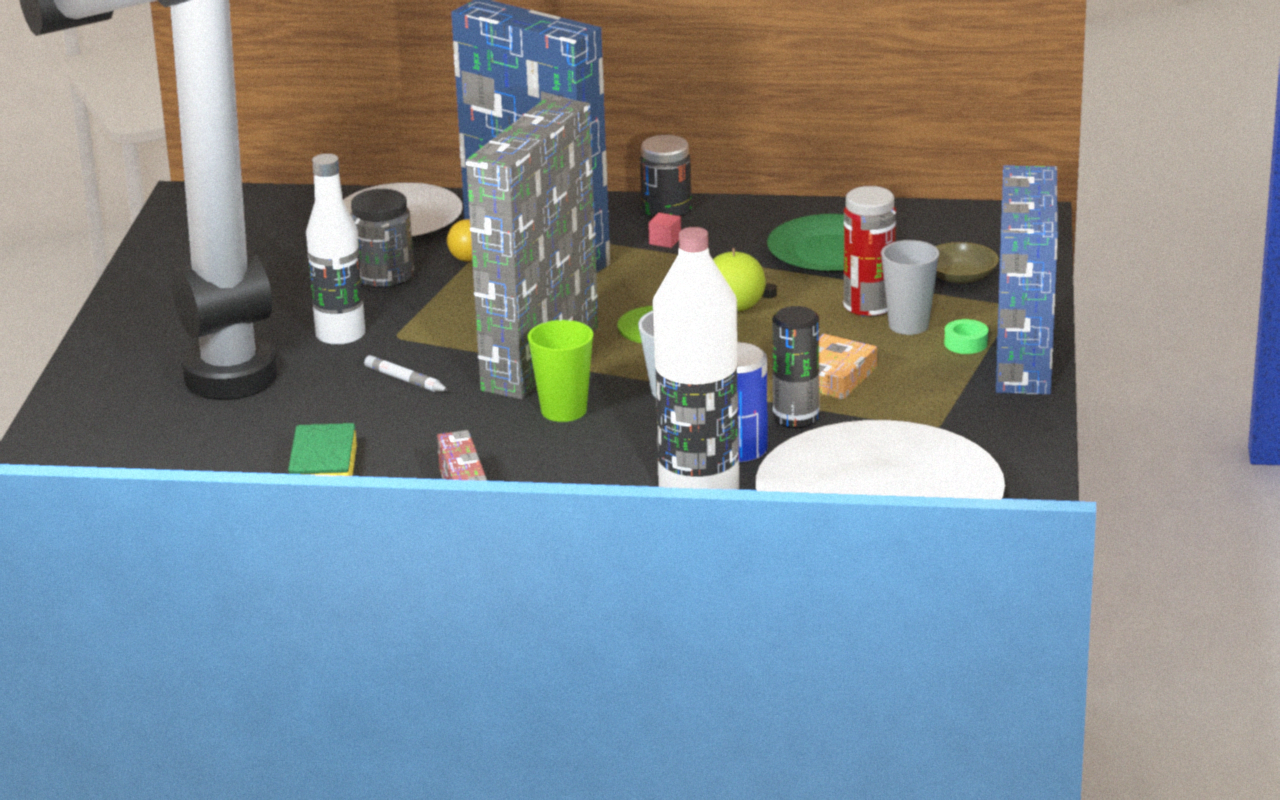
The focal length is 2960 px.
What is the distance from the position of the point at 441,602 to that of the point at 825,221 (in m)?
0.920

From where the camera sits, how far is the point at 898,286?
11.579 feet

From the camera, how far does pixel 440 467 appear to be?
330.3 centimetres

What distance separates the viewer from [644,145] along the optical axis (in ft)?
12.592

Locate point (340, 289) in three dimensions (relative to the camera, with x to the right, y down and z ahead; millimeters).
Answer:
(-359, -132, 3551)

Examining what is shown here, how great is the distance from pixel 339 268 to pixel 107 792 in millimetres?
678

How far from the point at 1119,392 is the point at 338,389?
6.811ft

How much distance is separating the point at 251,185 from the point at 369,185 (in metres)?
0.160

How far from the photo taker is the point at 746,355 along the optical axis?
3272 mm

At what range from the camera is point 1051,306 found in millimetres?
3369

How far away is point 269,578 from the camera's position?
315.8 cm

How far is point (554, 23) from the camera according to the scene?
360.9 cm

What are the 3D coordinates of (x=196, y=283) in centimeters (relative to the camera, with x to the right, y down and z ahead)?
(-51.0, -13.4, 341.0)

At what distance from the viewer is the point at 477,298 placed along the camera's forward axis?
3.411m

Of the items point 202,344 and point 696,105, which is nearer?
point 202,344

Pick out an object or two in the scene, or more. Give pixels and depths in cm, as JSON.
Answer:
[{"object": "jar", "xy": [383, 237], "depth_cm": 367.3}, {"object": "bottle", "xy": [334, 259], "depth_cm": 353.1}]

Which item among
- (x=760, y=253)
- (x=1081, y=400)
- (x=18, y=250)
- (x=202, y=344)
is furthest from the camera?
(x=18, y=250)

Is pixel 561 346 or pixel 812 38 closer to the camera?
pixel 561 346
